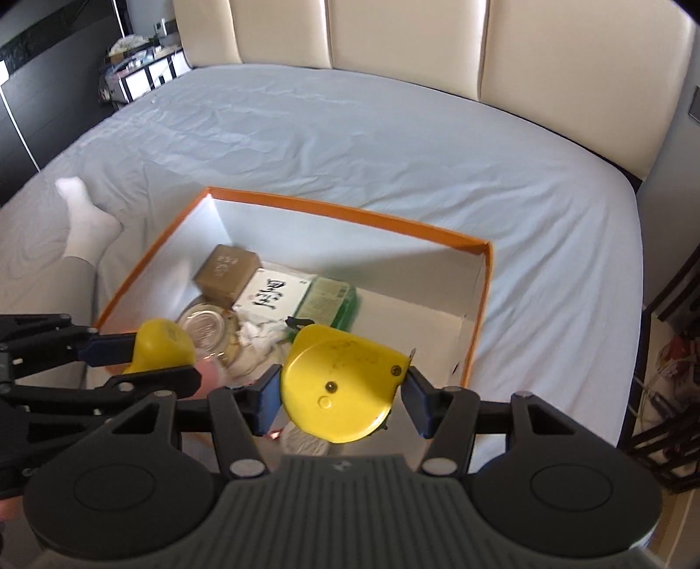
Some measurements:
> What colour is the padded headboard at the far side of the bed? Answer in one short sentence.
The headboard is cream.
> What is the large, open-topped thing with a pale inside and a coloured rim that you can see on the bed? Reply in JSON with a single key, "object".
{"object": "box"}
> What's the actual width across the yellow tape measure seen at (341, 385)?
0.046 m
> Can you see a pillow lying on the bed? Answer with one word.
No
